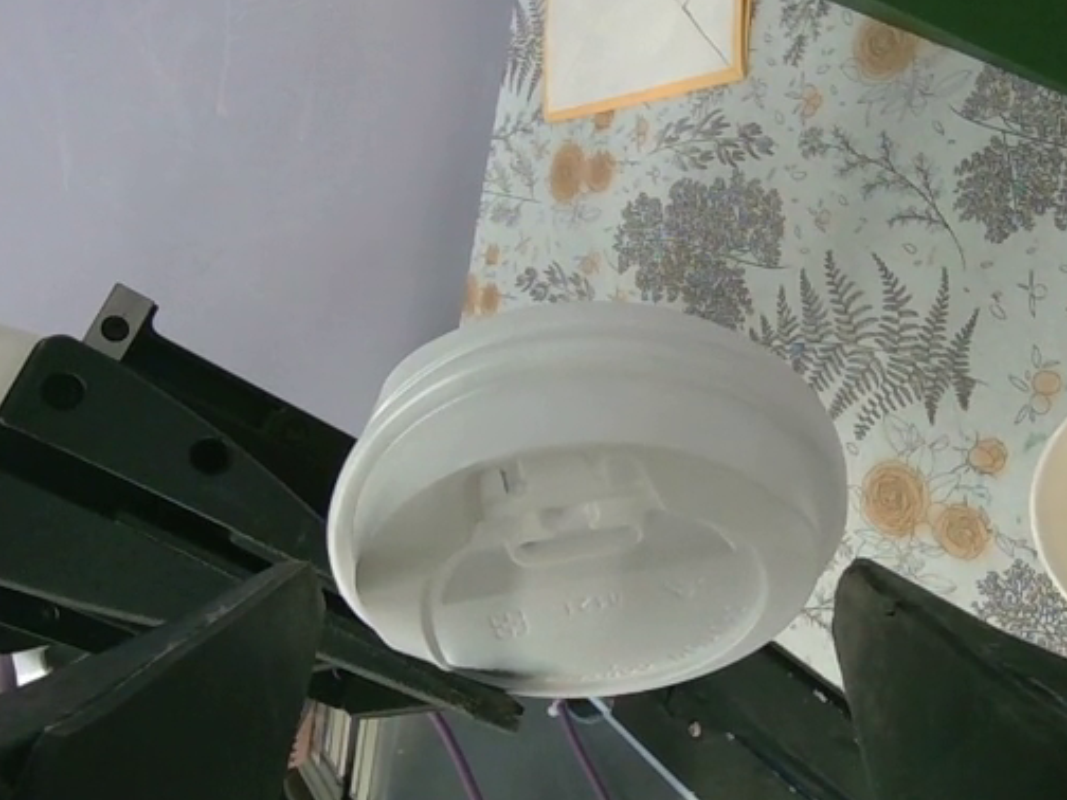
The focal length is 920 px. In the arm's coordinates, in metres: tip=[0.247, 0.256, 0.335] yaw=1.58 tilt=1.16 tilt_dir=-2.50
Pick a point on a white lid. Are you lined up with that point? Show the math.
White lid: pixel (585, 523)
Where the gripper would land, going straight down: (573, 563)
Gap right in the picture ≈ 0.007 m
Gap up in the picture ≈ 0.007 m
Picture right, in the arm's axes = (cos(yaw), sin(yaw)) = (cos(1.58), sin(1.58)) = (-0.009, 1.000)
Picture up, in the arm's axes = (-sin(yaw), cos(yaw)) = (-1.000, -0.009)
Move = gap right · picture right + gap up · picture up = 0.007 · (-0.009, 1.000) + 0.007 · (-1.000, -0.009) = (-0.007, 0.007) m
Goal = tip + move = (0.247, 0.256) + (-0.007, 0.007) = (0.240, 0.263) m
Distance to move = √((-0.007)² + 0.007²) = 0.010 m
Lined up (within 0.02 m)? 0.010 < 0.02, so yes
